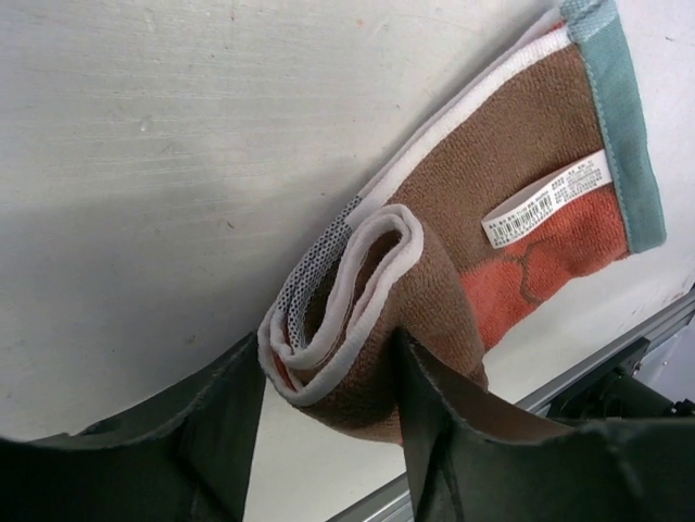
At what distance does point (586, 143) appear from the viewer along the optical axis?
17.9 cm

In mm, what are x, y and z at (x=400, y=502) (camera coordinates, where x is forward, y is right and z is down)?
(297, 32, 168)

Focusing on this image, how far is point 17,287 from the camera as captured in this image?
0.325 ft

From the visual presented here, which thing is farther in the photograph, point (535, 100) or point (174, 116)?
point (535, 100)

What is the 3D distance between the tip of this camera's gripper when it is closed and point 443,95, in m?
0.093

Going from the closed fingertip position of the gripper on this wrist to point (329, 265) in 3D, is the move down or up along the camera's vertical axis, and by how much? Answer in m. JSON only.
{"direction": "up", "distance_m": 0.024}

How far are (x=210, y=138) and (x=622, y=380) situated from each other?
493 mm

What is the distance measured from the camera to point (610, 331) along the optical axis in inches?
16.89

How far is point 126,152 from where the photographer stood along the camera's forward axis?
0.100 meters

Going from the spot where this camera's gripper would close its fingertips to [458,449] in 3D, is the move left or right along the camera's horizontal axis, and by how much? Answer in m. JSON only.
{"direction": "right", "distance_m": 0.024}

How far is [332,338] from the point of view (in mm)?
126

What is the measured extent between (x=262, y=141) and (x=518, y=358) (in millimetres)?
262

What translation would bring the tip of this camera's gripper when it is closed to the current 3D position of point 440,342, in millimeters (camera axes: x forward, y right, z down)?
(3, 39, 3)

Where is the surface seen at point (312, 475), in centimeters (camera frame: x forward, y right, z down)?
(21.6, -2.2, 10.8)

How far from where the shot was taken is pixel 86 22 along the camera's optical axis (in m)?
0.084

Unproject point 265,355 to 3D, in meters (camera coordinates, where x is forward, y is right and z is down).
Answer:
(0.132, -0.028, 0.028)

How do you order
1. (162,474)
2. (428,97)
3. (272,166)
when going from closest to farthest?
(162,474)
(272,166)
(428,97)

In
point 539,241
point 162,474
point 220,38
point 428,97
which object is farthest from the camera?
point 539,241

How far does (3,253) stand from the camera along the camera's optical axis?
94 mm

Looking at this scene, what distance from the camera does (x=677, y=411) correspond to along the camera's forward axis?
406 millimetres

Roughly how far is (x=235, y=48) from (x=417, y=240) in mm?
72

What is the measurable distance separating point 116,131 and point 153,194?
0.057 feet

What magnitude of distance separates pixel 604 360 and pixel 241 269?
453 mm

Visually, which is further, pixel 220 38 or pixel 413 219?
pixel 413 219

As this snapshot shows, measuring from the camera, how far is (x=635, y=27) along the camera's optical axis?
0.661ft

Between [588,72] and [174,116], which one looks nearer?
[174,116]

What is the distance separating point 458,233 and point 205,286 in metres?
0.098
